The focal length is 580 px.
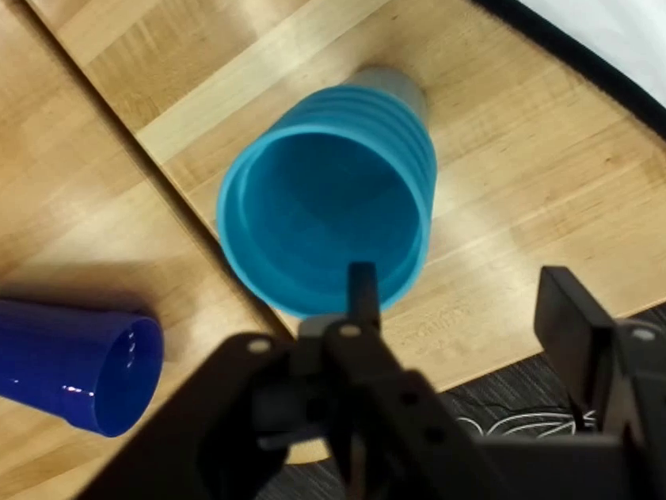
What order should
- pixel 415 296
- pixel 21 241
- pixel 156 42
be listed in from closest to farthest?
pixel 156 42
pixel 415 296
pixel 21 241

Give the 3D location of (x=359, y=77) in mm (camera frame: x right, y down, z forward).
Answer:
(15, -95, 317)

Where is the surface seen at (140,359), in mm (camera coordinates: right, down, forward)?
(-150, 85, 462)

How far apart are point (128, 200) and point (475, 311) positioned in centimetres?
25.9

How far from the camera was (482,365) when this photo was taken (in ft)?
1.40

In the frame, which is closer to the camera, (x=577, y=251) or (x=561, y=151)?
(x=561, y=151)

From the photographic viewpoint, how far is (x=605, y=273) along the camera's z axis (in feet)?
1.23

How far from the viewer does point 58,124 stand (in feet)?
1.33

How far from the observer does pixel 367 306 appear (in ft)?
0.45

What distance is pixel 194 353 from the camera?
0.47 meters

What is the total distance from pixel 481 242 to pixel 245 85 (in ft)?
0.60

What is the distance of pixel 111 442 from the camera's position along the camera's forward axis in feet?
1.75

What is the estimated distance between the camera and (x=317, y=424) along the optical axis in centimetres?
11.9

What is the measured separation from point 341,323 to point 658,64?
0.28 metres

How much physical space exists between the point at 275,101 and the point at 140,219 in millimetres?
137

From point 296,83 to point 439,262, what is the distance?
0.497ft

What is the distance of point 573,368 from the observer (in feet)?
0.46

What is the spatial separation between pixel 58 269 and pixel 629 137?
0.41 metres

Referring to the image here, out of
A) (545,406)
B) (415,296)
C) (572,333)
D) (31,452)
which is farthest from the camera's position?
(545,406)

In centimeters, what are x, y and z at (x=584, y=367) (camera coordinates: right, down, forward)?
(5.9, 2.7, 13.4)

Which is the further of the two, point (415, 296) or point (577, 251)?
point (415, 296)

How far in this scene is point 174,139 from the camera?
39.2 centimetres

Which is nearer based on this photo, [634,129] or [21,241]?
[634,129]
